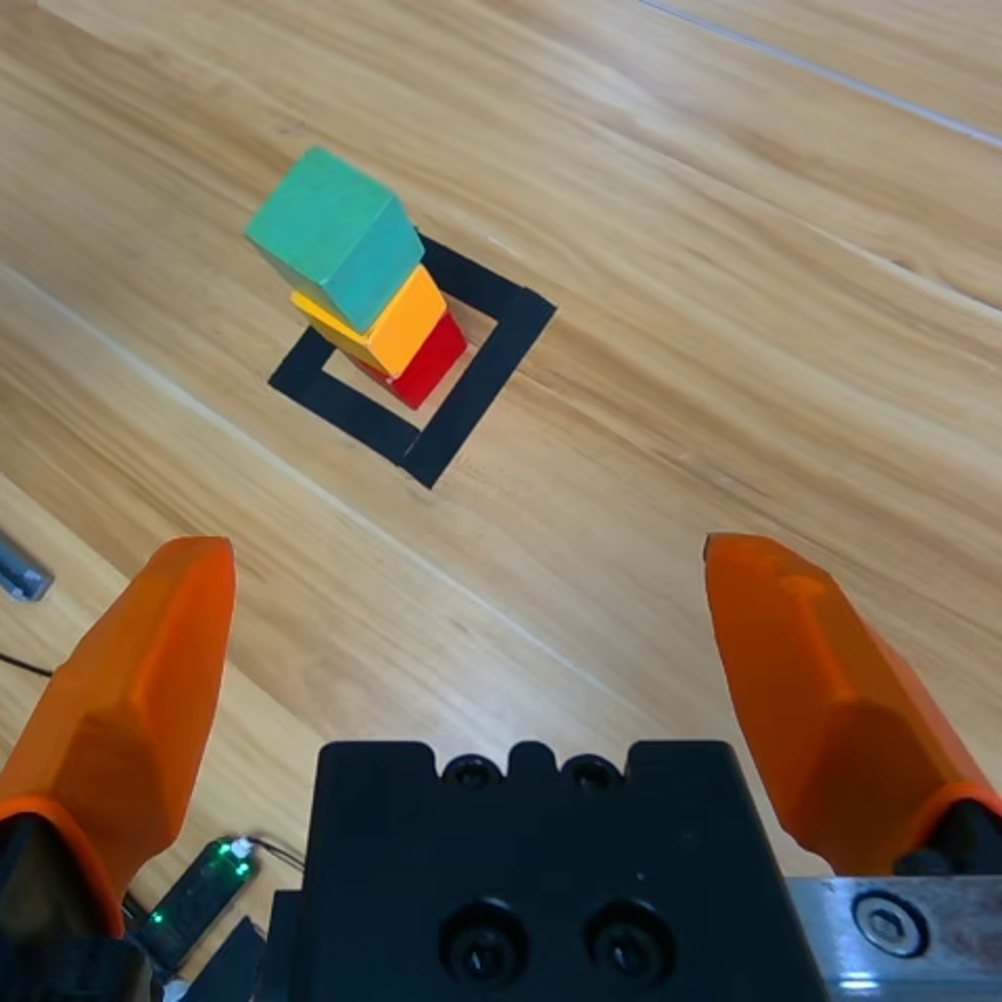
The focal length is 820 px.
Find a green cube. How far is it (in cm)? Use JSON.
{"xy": [335, 230], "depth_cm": 27.3}
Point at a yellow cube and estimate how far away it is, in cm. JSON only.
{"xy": [418, 307], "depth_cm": 32.1}
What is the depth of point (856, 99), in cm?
36.2
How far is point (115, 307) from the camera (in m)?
0.434
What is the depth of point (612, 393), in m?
0.363
